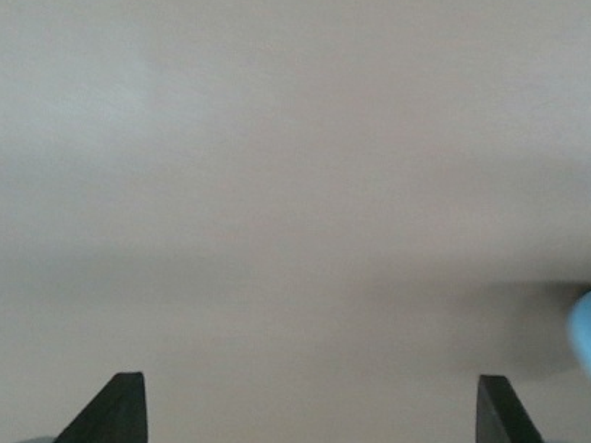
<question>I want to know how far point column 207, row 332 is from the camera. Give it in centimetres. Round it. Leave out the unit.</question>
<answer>43</answer>
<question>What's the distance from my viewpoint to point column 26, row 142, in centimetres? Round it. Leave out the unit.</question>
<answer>43</answer>
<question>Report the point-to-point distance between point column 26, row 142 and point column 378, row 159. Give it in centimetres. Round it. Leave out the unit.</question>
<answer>26</answer>
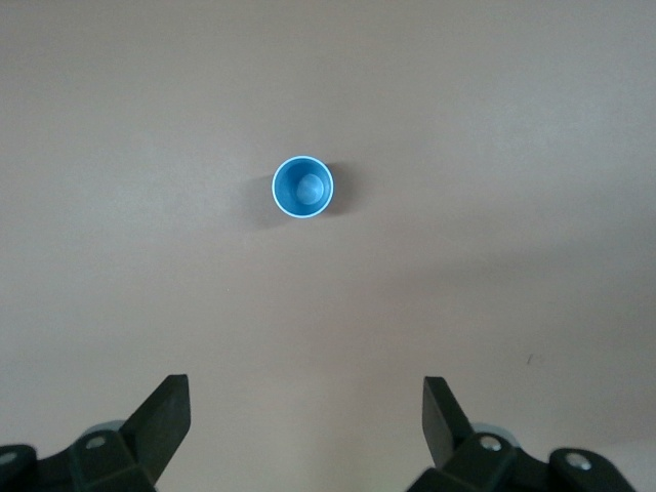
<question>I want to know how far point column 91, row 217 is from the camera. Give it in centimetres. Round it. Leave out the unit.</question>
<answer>61</answer>
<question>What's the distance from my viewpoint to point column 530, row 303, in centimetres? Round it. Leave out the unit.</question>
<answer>63</answer>
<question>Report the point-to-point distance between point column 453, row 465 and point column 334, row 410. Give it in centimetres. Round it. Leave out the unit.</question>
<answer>59</answer>
